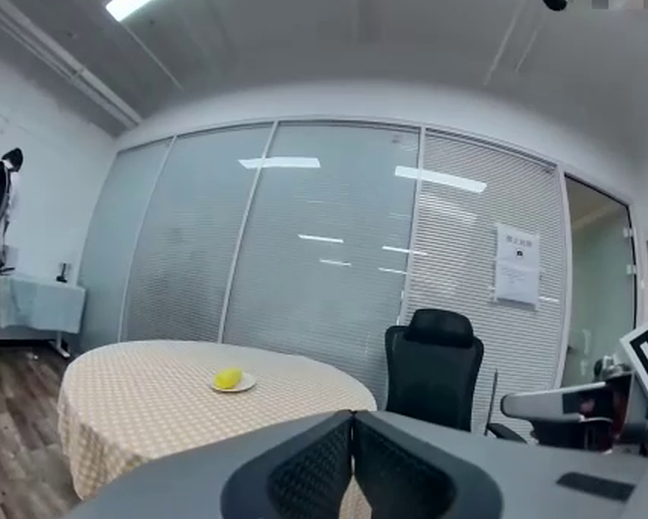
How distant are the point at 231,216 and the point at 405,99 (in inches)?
62.24

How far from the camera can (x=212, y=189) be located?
170.7 centimetres

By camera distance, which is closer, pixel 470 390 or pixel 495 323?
pixel 470 390

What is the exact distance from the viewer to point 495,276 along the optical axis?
46.12 inches

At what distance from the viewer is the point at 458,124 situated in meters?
1.481

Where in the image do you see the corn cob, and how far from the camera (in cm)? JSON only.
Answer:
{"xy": [227, 379], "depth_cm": 55.8}

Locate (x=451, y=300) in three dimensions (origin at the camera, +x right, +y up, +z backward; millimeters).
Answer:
(728, -220, -1187)

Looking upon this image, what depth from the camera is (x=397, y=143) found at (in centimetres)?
152.2

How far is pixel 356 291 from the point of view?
51.33 inches

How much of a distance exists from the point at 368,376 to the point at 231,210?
4.680 feet

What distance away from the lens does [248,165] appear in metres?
1.698

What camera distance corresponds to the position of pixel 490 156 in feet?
4.546

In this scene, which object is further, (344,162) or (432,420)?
(344,162)

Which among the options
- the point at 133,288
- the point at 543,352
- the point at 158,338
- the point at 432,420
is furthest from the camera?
the point at 133,288

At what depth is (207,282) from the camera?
1.500 m

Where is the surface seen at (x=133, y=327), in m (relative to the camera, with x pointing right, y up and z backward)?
(-1.581, -0.495, -1.554)

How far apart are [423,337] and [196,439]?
101.4 centimetres

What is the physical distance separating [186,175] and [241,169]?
551mm
